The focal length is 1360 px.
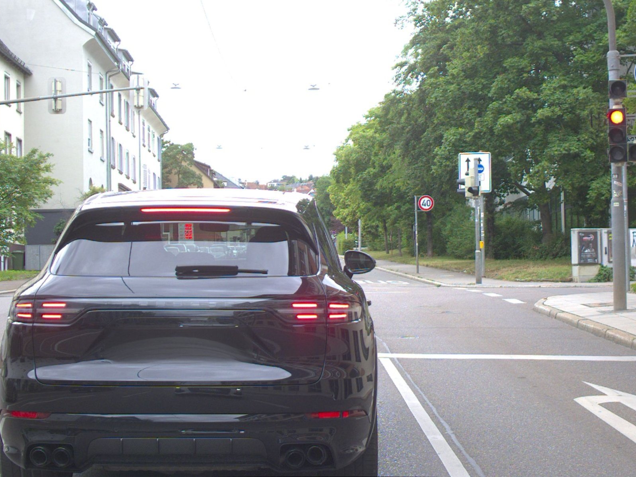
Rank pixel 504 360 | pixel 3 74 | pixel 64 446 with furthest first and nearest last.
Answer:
pixel 3 74, pixel 504 360, pixel 64 446

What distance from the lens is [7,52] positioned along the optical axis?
62.9 m

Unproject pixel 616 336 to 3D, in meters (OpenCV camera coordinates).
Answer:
(3.90, 1.27, 17.79)

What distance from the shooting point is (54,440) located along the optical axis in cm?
638

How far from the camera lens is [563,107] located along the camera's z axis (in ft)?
136

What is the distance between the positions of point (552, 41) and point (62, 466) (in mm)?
37433

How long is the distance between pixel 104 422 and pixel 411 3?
51.1 meters

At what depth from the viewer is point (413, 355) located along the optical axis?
15388mm

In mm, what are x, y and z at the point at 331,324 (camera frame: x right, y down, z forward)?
(65, 410, 6577)

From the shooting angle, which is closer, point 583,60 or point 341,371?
point 341,371

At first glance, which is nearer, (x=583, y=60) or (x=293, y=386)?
(x=293, y=386)

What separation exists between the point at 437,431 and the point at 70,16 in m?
62.7

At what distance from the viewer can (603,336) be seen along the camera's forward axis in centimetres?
1817

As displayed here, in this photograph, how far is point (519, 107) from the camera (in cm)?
4281

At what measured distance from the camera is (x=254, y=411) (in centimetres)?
637

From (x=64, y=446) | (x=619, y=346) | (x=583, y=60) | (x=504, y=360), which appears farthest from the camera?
(x=583, y=60)

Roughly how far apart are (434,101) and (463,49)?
686 centimetres

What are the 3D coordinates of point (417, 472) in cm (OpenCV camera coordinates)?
(59, 139, 812)

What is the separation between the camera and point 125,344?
6.50 m

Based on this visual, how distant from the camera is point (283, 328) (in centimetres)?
648

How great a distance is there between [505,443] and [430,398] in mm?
2174

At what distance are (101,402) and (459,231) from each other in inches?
2675

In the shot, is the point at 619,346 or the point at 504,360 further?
the point at 619,346
